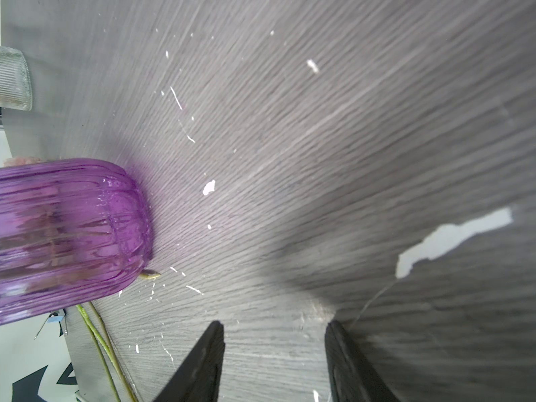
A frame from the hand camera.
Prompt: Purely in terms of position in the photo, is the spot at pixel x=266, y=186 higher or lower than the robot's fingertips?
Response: higher

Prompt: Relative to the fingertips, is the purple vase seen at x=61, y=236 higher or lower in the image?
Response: higher

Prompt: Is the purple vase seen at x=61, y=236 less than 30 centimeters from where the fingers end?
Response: yes

